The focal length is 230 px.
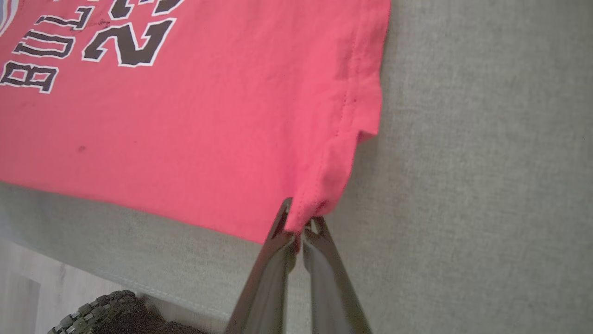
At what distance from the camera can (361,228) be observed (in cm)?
15.0

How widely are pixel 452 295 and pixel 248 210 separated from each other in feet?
0.486

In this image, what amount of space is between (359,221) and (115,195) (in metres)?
0.201

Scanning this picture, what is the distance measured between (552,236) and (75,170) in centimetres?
36.7

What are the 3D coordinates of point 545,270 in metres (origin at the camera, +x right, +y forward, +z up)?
(0.154, 0.134, -0.052)

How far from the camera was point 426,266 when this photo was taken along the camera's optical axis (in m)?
0.148

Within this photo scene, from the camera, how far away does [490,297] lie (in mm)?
142

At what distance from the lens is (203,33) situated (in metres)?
0.184

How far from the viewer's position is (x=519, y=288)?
13.8 cm

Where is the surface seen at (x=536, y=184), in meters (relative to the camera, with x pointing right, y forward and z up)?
(0.144, 0.132, 0.001)

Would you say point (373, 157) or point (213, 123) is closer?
point (373, 157)

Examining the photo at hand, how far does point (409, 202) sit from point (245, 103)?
134 millimetres

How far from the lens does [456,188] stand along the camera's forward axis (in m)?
0.139

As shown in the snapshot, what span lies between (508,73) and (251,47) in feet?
0.562

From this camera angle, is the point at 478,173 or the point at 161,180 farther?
the point at 161,180

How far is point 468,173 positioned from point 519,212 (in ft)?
0.126

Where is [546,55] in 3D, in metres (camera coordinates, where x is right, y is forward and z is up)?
(0.154, 0.131, 0.080)

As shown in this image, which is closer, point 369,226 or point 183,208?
point 369,226

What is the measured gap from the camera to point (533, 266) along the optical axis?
0.135 m

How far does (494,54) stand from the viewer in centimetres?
13.5

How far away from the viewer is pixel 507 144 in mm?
134
